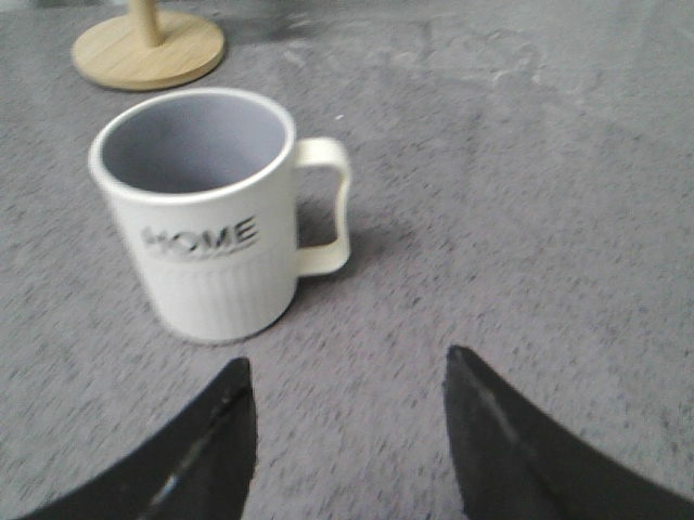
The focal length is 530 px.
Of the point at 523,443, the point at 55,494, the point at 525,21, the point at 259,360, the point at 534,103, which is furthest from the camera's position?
the point at 525,21

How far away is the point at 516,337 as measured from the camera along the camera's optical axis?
0.861 ft

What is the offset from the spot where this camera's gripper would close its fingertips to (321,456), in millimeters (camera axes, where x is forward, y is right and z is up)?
(103, -13, -54)

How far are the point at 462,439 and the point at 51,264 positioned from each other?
0.890 ft

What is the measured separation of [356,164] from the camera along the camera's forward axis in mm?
367

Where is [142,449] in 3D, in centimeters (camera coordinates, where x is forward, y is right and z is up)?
(7.9, -3.1, -3.0)

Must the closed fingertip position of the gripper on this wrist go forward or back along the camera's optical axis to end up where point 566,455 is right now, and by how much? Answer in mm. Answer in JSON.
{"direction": "back", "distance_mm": 44}

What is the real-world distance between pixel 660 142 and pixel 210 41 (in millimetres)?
375

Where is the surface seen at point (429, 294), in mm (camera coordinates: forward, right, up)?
(283, 42, -24)

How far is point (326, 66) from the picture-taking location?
472 millimetres

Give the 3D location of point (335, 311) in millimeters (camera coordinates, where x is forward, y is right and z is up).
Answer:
(275, -8, -33)

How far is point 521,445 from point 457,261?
0.227 metres

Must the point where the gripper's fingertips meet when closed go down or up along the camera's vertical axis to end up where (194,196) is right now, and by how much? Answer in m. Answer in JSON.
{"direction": "up", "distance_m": 0.051}

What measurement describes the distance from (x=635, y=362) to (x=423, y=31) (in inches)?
15.13

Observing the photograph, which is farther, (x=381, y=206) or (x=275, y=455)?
(x=381, y=206)

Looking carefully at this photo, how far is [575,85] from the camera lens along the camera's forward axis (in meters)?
0.446

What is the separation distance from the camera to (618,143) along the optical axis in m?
0.385

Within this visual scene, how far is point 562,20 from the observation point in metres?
0.541

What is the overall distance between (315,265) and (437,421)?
102 mm

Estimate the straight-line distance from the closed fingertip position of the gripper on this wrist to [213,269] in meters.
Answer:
0.121

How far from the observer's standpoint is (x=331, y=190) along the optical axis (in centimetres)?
34.6

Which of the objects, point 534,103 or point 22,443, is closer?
point 22,443

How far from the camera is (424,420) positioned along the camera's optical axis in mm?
231

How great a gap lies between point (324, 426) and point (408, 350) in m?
0.055

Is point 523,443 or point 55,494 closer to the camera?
point 523,443

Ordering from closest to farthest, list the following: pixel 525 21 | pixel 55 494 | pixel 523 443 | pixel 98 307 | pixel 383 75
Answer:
pixel 523 443 < pixel 55 494 < pixel 98 307 < pixel 383 75 < pixel 525 21

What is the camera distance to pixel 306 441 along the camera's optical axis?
225 millimetres
